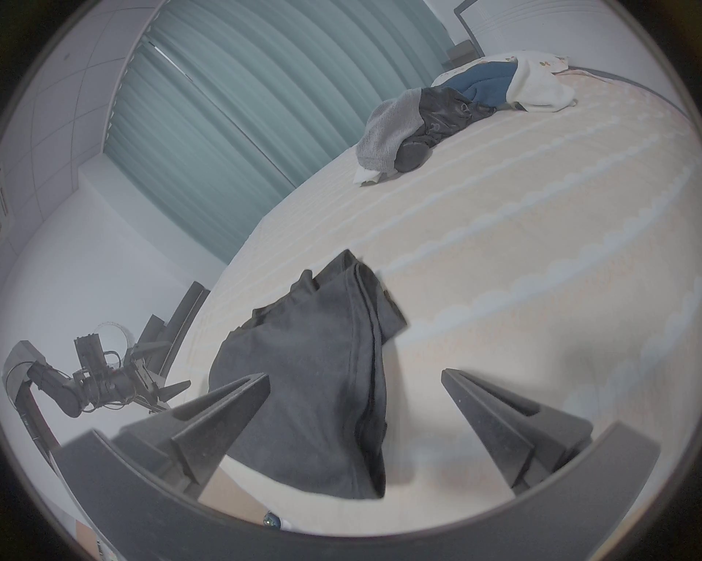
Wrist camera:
[INFO] distant one of pixel column 407, row 151, pixel column 385, row 329: Pixel column 407, row 151
[INFO] pixel column 378, row 291 depth: 163 millimetres
[INFO] 3D dist pixel column 322, row 218 to pixel column 335, row 438: 392 millimetres
[INFO] less depth (pixel column 297, row 416 vs pixel column 322, row 218): Pixel column 297, row 416
